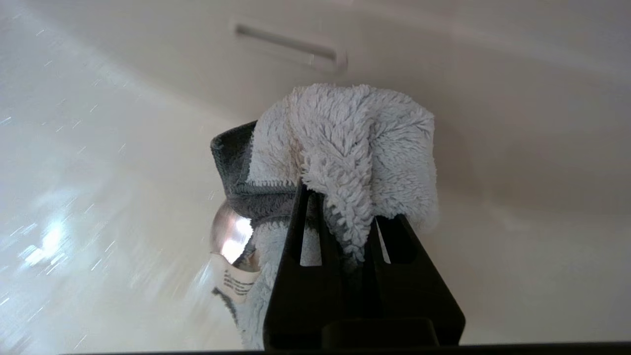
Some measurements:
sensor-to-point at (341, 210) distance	96 mm
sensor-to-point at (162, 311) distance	236 mm
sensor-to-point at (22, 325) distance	231 mm
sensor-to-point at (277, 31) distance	155 mm
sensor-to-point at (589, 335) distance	171 mm
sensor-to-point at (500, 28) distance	120 mm
